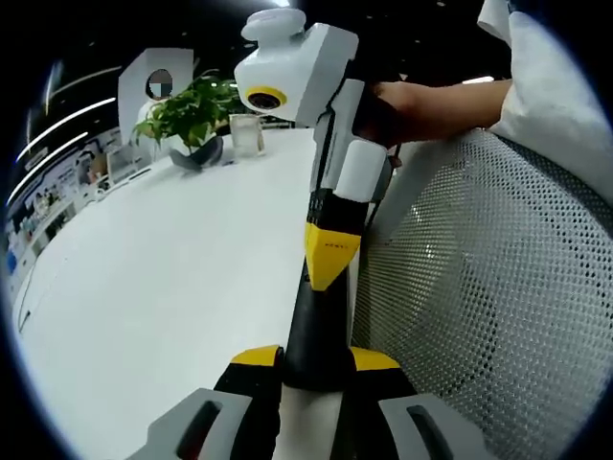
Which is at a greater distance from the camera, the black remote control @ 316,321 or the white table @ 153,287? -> the white table
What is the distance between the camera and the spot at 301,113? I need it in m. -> about 0.122 metres
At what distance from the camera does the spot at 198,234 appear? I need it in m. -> about 0.235 metres
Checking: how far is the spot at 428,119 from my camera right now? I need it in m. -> about 0.116 metres
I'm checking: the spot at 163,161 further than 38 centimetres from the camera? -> yes
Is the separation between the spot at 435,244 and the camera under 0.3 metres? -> yes
